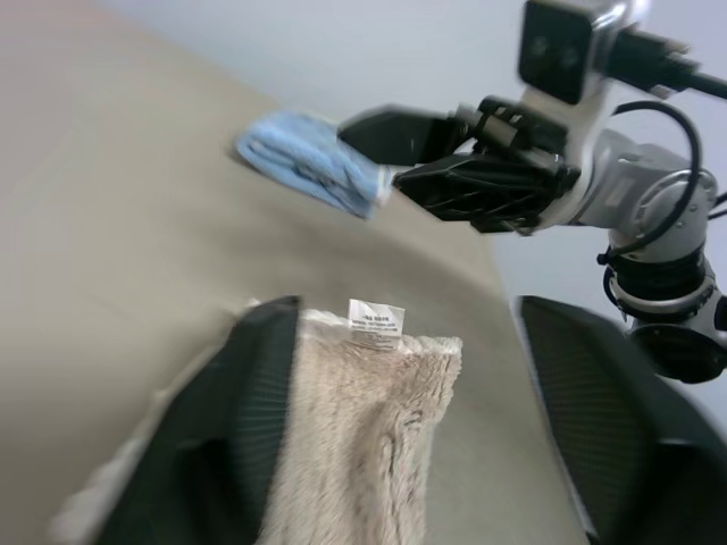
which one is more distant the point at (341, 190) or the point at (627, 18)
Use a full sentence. Given the point at (341, 190) and the point at (627, 18), the farther one from the lens is the point at (341, 190).
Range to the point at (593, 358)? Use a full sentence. The camera is separated from the point at (593, 358) by 0.07 metres.
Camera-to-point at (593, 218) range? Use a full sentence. Looking through the camera, the point at (593, 218) is about 0.27 metres away.
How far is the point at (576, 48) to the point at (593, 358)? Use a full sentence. The distance of the point at (576, 48) from the point at (593, 358) is about 0.17 metres.
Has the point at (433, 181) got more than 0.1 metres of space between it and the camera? Yes.
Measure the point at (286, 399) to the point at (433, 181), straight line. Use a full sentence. The straight-line distance between the point at (286, 399) and the point at (433, 181) is 0.14 metres.
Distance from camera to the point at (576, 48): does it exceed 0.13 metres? Yes.
